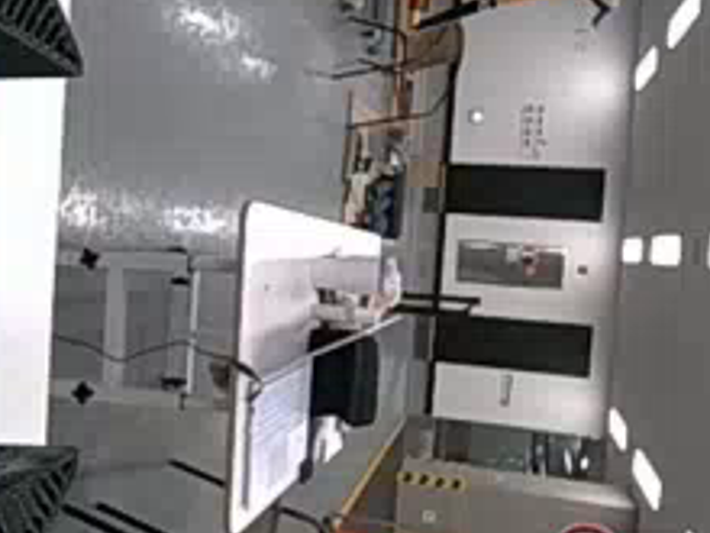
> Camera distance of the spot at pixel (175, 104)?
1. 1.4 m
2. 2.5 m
2
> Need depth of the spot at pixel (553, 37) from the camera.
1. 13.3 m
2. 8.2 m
2
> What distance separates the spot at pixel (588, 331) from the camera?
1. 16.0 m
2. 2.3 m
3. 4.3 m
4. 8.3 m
4
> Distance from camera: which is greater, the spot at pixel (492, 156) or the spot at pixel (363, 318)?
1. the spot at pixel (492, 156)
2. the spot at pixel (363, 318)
1
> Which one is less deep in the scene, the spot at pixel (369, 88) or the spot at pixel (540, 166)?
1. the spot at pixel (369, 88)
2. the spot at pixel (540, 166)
1
